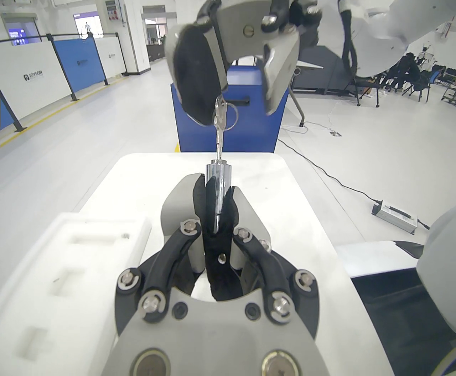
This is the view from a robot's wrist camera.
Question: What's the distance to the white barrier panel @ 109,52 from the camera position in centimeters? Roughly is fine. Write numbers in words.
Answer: four hundred fifteen centimetres

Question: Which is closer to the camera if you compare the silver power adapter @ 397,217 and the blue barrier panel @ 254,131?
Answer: the blue barrier panel

